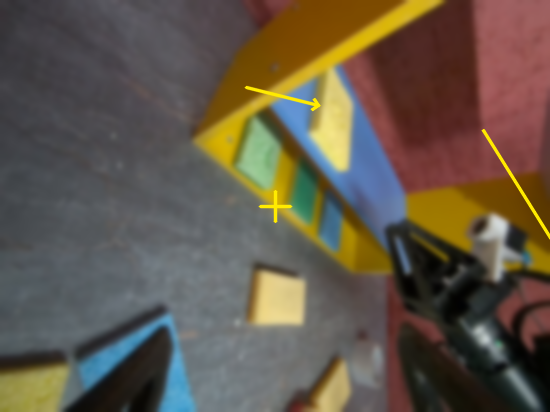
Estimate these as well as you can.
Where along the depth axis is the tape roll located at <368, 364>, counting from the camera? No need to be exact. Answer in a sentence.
Judging by eye, the tape roll located at <368, 364> is 530 millimeters from the camera.

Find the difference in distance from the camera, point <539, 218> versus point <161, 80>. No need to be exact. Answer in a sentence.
Measured from the camera, point <539, 218> sits behind point <161, 80> by 119 millimeters.

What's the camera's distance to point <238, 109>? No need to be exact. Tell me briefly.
The range from the camera to point <238, 109> is 251 millimeters.

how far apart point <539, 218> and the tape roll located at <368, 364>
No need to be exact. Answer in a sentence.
The 3D distance between point <539, 218> and the tape roll located at <368, 364> comes to 442 millimeters.

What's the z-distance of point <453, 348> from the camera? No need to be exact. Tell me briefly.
The range from the camera to point <453, 348> is 237 millimeters.

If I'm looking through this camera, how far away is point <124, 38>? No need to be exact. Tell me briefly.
The scene depth at point <124, 38> is 271 millimeters.

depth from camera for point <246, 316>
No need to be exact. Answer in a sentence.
The estimated depth of point <246, 316> from the camera is 339 millimeters.

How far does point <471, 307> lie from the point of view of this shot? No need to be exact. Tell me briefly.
Measured from the camera, point <471, 307> is 205 millimeters away.

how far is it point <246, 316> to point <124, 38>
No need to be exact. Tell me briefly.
Point <246, 316> and point <124, 38> are 360 millimeters apart.

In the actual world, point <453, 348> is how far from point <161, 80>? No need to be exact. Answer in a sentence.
Measured in 3D, the distance from point <453, 348> to point <161, 80> is 442 millimeters.

